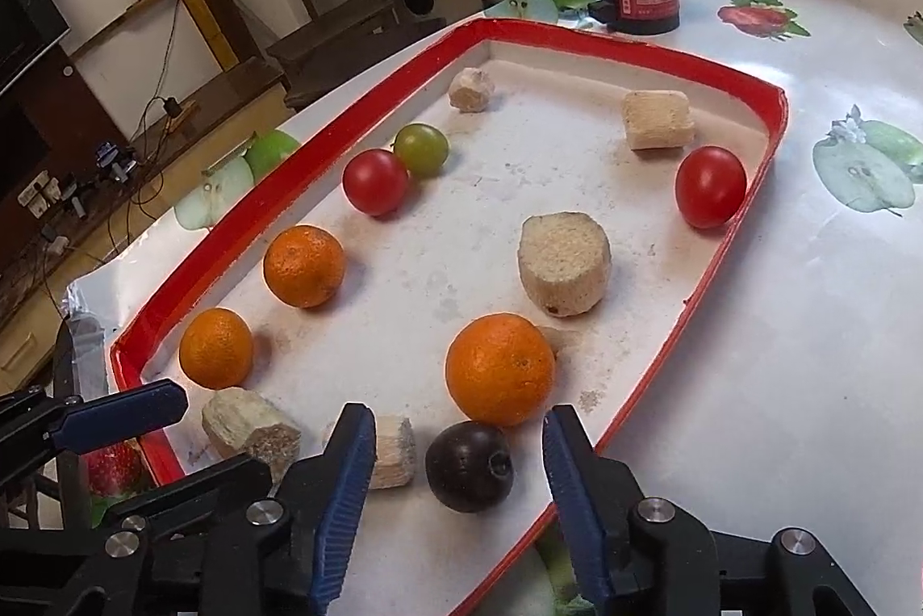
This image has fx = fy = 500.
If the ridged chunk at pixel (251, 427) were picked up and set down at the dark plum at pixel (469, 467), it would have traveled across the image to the right.
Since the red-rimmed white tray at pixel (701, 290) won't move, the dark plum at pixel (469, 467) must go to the right in the image to meet it.
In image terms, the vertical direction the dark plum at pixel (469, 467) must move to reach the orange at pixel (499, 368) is up.
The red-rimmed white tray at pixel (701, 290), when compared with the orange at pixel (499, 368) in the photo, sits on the right.
